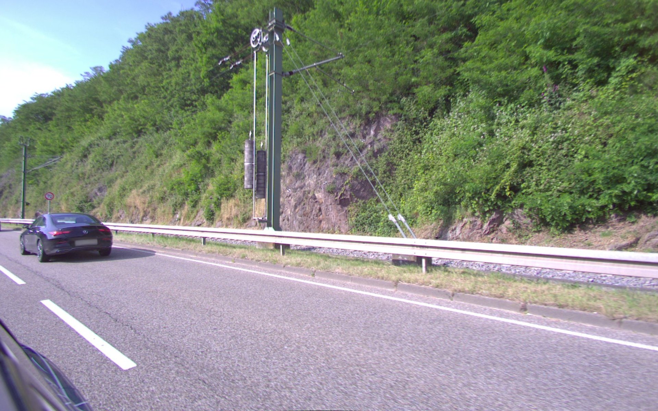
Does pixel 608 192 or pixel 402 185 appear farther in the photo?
pixel 402 185

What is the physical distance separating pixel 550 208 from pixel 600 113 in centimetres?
313

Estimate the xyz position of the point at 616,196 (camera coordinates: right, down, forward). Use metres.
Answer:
(8.98, -0.23, 10.51)

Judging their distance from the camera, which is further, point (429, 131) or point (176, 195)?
point (176, 195)

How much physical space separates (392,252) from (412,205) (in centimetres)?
1029

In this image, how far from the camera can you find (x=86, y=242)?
887 centimetres

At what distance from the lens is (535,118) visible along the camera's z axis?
1313cm

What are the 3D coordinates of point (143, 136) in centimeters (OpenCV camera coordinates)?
(-2398, -884, 4547)

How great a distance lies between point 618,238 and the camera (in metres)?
10.2

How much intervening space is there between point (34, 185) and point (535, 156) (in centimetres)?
7176

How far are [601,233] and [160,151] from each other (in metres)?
41.4

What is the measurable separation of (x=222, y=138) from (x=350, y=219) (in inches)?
583

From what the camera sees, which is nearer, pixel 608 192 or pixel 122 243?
pixel 122 243

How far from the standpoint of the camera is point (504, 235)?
12.8 m

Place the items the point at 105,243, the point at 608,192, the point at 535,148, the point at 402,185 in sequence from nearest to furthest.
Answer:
the point at 105,243, the point at 608,192, the point at 535,148, the point at 402,185

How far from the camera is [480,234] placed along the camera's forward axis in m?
13.2

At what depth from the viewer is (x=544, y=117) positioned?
12909 millimetres

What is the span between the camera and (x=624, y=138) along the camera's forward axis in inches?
415

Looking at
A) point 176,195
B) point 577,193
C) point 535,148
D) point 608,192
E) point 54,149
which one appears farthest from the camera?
point 54,149

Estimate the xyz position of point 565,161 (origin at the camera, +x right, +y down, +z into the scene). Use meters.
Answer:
(8.21, -1.40, 11.63)

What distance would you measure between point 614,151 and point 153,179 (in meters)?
37.3

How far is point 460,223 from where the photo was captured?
13522 mm

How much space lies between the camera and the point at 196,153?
2871cm
